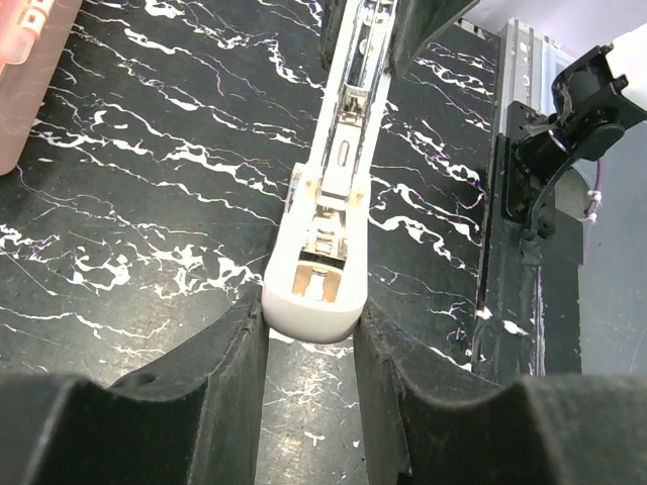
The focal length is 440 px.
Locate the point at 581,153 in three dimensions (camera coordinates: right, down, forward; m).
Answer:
(0.280, -0.097, 0.474)

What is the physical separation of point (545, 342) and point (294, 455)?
0.284 m

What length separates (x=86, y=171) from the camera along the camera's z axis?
0.361 metres

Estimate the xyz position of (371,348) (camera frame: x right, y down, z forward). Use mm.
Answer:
(11, 24, 99)

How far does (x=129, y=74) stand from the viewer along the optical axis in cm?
41.7

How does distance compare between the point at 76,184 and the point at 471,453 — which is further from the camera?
the point at 76,184

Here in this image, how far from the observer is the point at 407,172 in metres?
0.485

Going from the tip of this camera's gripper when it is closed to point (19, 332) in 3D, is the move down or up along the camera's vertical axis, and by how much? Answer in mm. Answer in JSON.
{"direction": "down", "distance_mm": 43}

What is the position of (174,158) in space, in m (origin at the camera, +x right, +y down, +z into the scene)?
(-0.135, -0.077, 0.395)

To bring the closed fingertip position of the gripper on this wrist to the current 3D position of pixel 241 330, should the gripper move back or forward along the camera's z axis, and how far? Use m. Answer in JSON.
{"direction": "back", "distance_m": 0.046}

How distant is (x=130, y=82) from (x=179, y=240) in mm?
171

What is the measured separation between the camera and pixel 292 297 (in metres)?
0.115

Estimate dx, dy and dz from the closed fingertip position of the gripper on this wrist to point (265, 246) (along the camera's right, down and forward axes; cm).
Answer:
(-4.7, -1.6, 23.9)

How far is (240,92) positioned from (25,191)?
220 mm

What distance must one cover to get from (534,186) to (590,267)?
4.57 inches

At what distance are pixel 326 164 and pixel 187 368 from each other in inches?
4.27

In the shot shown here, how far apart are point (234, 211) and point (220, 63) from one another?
0.584 ft

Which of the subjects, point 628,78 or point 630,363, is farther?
point 630,363

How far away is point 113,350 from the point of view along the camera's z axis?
31.2 centimetres

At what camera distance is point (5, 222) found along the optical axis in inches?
12.72

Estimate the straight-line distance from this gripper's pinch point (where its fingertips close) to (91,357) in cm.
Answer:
23.2

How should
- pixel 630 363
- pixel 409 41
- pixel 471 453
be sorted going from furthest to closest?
1. pixel 630 363
2. pixel 409 41
3. pixel 471 453

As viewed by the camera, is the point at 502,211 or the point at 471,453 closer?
the point at 471,453

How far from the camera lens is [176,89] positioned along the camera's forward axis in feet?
1.403

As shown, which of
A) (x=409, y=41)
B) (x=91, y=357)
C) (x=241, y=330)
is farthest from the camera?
(x=91, y=357)

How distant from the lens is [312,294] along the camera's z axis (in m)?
0.118

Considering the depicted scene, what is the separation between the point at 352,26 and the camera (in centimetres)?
20.6
